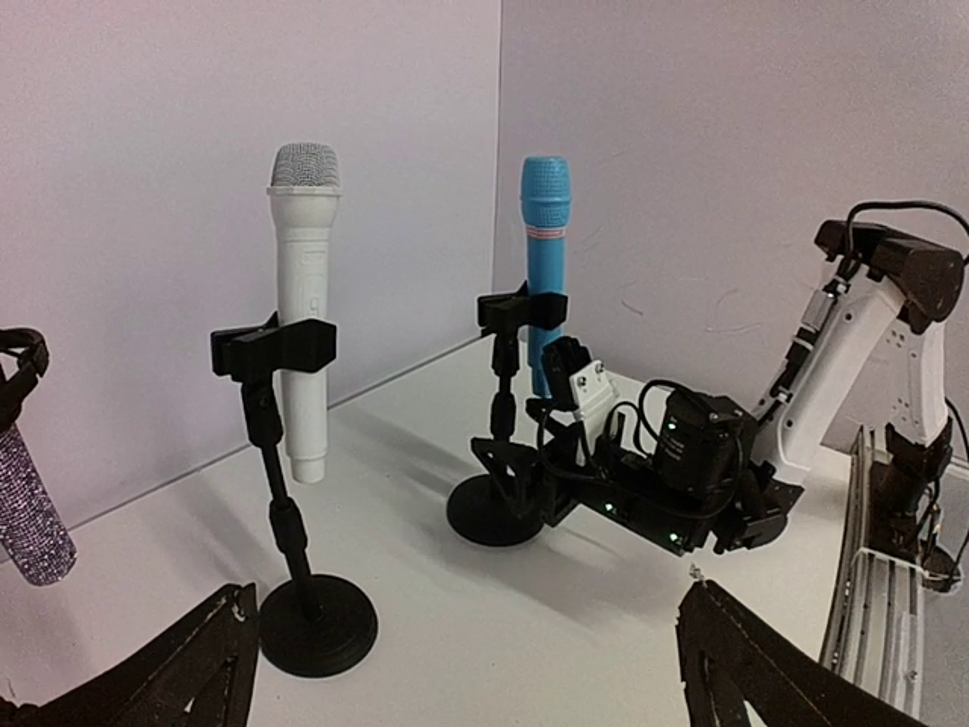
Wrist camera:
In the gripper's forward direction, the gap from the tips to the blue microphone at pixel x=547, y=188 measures 37 cm.
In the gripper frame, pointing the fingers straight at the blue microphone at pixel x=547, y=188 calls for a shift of 6 cm to the right and 4 cm up.
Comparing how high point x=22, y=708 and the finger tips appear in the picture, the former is lower.
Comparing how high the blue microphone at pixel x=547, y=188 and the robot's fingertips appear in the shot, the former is higher.
